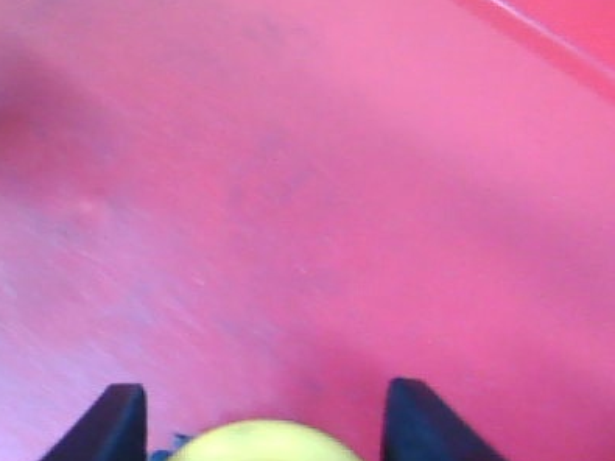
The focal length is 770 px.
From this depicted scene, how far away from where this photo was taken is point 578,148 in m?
0.211

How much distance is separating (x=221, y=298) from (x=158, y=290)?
0.055 feet

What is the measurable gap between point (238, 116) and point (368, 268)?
0.180 ft

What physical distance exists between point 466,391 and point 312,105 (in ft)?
0.281

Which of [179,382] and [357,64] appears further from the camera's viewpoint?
[357,64]

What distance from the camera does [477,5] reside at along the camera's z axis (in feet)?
0.722

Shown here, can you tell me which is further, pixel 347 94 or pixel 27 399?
pixel 347 94

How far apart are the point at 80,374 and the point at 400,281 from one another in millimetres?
86

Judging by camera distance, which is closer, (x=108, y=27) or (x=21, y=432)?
(x=21, y=432)

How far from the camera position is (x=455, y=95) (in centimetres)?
21.4

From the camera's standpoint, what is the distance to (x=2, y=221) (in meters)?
0.205

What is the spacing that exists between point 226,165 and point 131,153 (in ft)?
0.086

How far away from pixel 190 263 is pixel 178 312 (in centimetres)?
1.3

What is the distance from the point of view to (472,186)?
0.208 meters

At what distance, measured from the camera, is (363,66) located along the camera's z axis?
0.217 metres

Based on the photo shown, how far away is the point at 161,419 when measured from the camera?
0.193 metres

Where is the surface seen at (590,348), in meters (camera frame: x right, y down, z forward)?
(0.070, 0.029, 0.198)

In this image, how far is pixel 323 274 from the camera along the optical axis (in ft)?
0.662

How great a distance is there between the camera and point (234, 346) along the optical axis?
0.647 ft

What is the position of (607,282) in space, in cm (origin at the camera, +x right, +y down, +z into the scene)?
(7.6, 1.3, 20.2)

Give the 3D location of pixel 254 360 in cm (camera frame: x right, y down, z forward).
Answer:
(-1.3, 3.3, 19.6)
